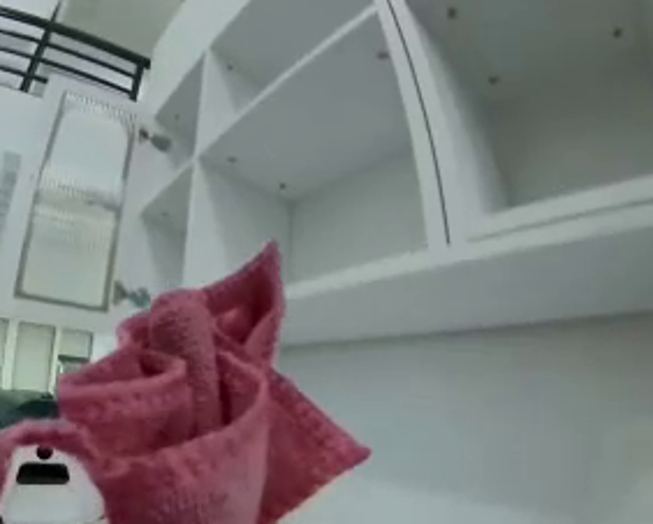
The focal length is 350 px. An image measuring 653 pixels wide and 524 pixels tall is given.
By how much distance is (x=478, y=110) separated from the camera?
18.23 inches

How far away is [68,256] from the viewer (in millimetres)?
612

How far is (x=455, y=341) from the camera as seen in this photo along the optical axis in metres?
0.50

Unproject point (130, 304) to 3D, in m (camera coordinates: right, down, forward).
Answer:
(-0.423, 0.082, 0.689)

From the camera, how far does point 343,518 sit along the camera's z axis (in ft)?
1.64

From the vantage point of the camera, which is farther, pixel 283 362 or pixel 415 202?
pixel 283 362

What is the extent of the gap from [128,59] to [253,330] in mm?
3124

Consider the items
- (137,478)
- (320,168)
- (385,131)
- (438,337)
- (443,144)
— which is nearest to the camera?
(137,478)

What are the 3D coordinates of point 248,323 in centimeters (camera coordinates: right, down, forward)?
(-2.6, 2.1, 11.9)

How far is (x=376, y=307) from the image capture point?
1.292 ft

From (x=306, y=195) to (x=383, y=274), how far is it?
0.48 meters

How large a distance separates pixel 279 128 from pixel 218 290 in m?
0.51

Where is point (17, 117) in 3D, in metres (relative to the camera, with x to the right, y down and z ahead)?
(-1.607, -0.944, 1.472)

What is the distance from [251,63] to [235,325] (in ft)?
2.70

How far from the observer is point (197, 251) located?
0.56 m

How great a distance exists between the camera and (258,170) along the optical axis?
2.188ft

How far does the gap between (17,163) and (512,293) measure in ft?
7.41

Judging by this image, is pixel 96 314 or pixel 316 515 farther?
pixel 96 314

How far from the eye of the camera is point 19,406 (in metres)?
0.69

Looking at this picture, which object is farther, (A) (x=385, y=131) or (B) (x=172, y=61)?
(B) (x=172, y=61)

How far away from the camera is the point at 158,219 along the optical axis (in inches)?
31.57

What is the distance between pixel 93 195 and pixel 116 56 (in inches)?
94.23

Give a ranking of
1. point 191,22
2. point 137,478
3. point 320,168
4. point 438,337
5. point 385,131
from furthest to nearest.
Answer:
point 191,22
point 320,168
point 385,131
point 438,337
point 137,478
